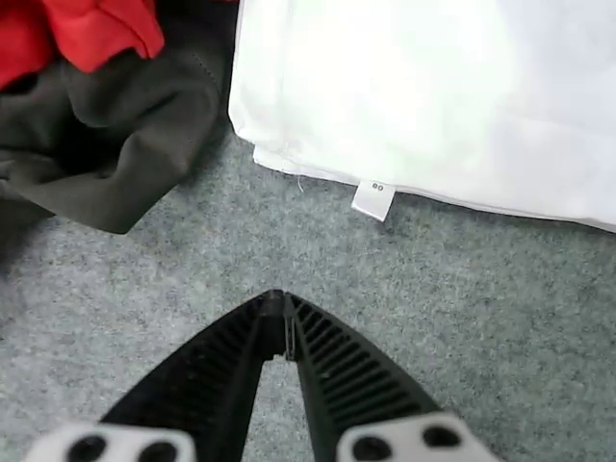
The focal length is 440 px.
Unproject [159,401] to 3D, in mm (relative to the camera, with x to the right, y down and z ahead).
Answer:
(-27, 34, 87)

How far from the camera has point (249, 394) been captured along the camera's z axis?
0.103m

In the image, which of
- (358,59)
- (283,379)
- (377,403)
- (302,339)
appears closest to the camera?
(377,403)

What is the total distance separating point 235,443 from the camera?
9.0cm

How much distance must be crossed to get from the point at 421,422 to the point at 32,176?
0.482 ft

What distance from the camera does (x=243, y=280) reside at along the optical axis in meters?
0.203

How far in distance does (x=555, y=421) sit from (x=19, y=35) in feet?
0.900

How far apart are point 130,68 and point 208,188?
5.8cm

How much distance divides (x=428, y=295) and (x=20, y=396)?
20.4 centimetres

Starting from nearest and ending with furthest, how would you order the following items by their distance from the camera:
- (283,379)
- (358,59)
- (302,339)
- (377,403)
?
1. (377,403)
2. (302,339)
3. (358,59)
4. (283,379)

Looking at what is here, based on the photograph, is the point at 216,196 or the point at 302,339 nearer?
the point at 302,339

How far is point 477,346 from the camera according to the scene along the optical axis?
0.677ft

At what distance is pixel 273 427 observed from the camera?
0.210 m

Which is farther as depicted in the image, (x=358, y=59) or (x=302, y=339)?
(x=358, y=59)

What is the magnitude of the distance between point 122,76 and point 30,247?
0.099 m

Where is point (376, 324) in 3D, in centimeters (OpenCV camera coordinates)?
(3.7, 4.6, 20.5)

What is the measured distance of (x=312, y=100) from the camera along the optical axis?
0.180 m

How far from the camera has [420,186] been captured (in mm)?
185

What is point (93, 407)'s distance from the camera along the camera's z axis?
8.50 inches

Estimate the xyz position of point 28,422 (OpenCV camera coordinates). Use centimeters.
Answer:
(-13.5, 9.7, 21.9)

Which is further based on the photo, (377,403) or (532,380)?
(532,380)

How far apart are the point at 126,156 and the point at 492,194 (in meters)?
0.148

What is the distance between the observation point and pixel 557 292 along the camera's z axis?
201 millimetres
